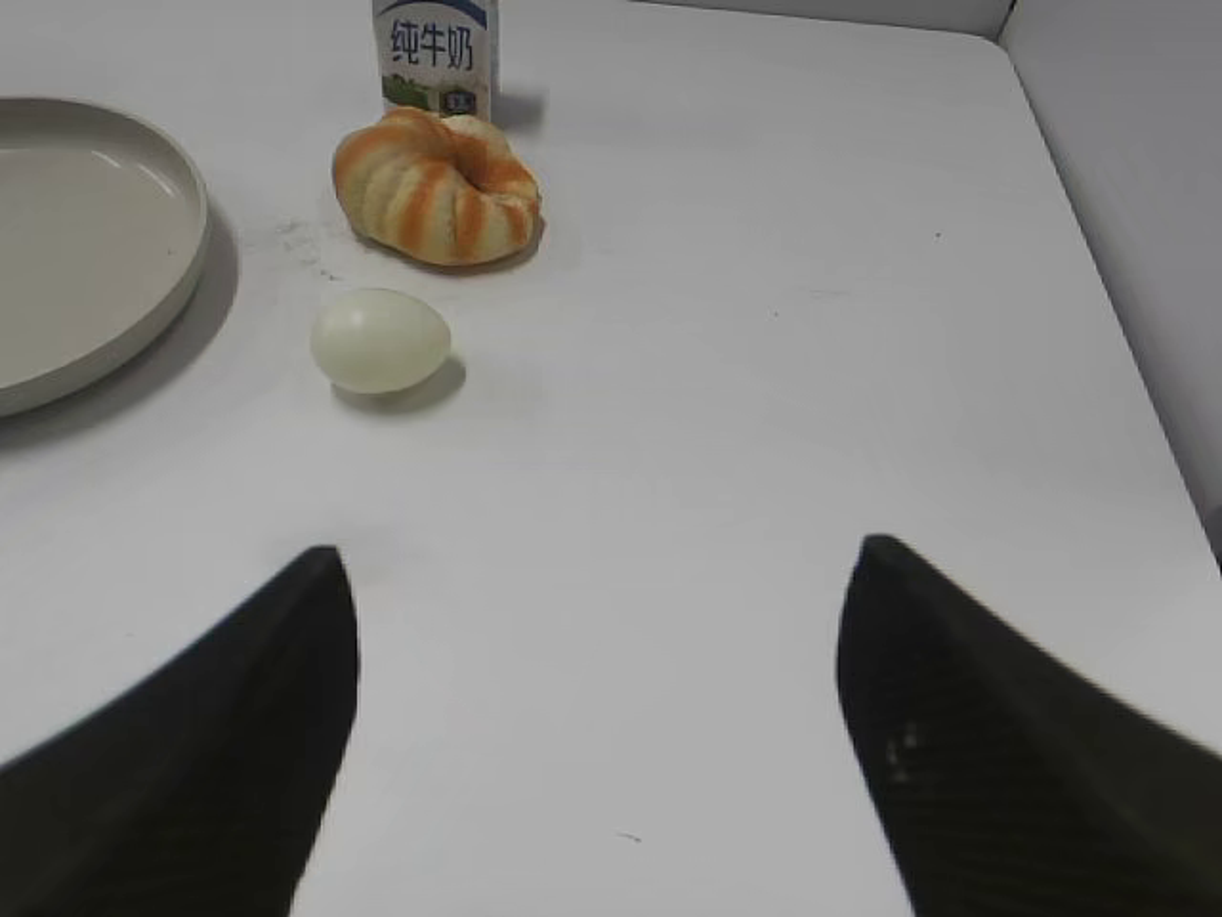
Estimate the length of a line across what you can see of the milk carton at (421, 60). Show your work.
Actual size ~ 6.3 cm
Endpoints: (379, 60), (497, 60)
Size in pixels = 497 - 379 = 118 px
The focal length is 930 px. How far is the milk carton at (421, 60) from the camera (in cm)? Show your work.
Depth = focal length * actual size / size in pixels = 930 * 6.3 / 118 = 49.7 cm
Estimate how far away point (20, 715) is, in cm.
33.0
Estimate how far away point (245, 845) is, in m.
0.086
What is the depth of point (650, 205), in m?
0.550
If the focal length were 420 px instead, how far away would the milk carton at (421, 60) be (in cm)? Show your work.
Depth = focal length * actual size / size in pixels = 420 * 6.3 / 118 = 22.4 cm
